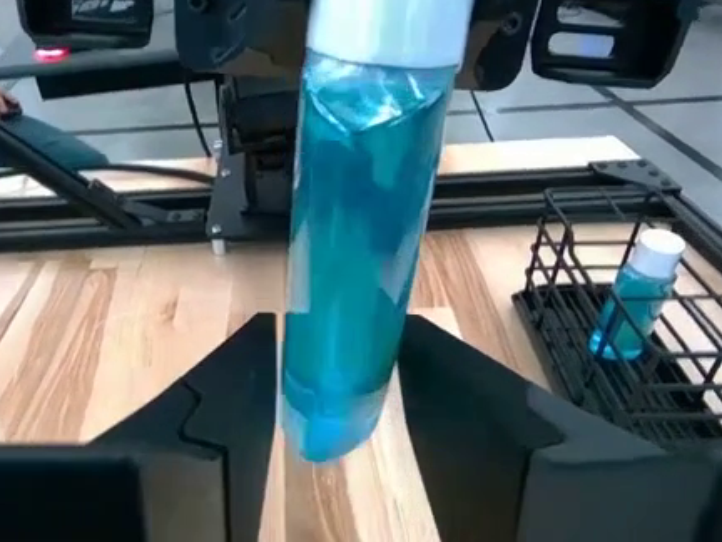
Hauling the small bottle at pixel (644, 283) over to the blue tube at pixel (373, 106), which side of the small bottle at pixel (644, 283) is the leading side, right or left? left
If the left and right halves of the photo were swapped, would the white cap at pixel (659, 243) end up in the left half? yes
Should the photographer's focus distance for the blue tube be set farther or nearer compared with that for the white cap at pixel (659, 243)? nearer
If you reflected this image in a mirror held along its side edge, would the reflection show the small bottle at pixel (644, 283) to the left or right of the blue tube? left
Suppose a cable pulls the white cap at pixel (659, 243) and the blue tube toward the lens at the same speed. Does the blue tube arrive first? yes
